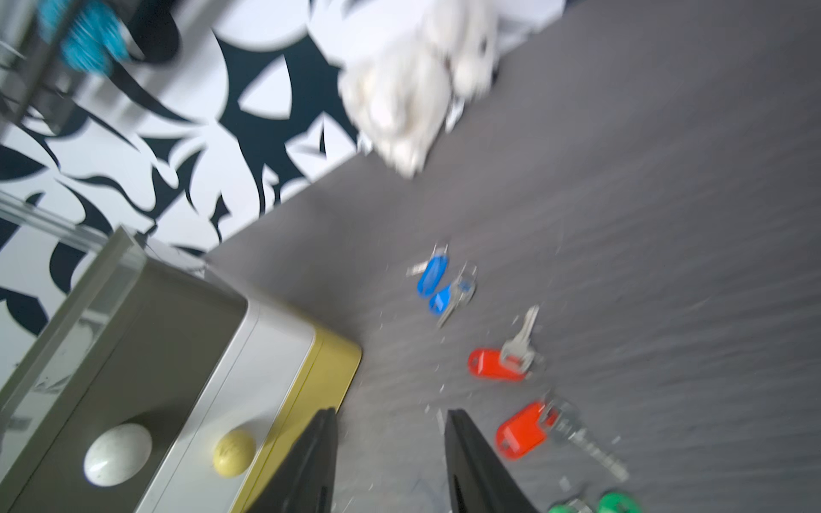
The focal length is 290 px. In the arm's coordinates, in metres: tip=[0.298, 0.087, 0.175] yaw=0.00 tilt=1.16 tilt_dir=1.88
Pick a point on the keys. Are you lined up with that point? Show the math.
Keys: at (522, 338)
Going straight down, the gripper lands at: (530, 447)
Error right in the image ≈ 0.012 m, ignoring height (the point only appears left of the landing spot because of the viewpoint)
Error up in the image ≈ 0.071 m
Image right, in the arm's axes = (cos(yaw), sin(yaw)) = (cos(0.00), sin(0.00)) = (1.000, 0.000)
Image up, in the arm's axes = (-sin(yaw), cos(yaw)) = (0.000, 1.000)
Move = error right * image right + error up * image up = 0.012 * (1.000, 0.000) + 0.071 * (0.000, 1.000) = (0.012, 0.071) m
New position = tip + move = (0.298, 0.087) + (0.012, 0.071) = (0.310, 0.158) m
Distance to move = sqrt(0.012^2 + 0.071^2) = 0.072 m
Lined up (within 0.02 m)? 0.072 >= 0.02, so no
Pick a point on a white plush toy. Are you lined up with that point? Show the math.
White plush toy: at (413, 84)
Going straight down, the gripper lands at: (530, 447)
Error right in the image ≈ -0.029 m
Error up in the image ≈ 0.350 m
Image right, in the arm's axes = (cos(yaw), sin(yaw)) = (cos(0.00), sin(0.00)) = (1.000, 0.000)
Image up, in the arm's axes = (-sin(yaw), cos(yaw)) = (0.000, 1.000)
Move = error right * image right + error up * image up = -0.029 * (1.000, 0.000) + 0.350 * (0.000, 1.000) = (-0.029, 0.350) m
New position = tip + move = (0.298, 0.087) + (-0.029, 0.350) = (0.269, 0.437) m
Distance to move = sqrt((-0.029)^2 + 0.350^2) = 0.351 m
Lined up (within 0.02 m)? 0.351 >= 0.02, so no
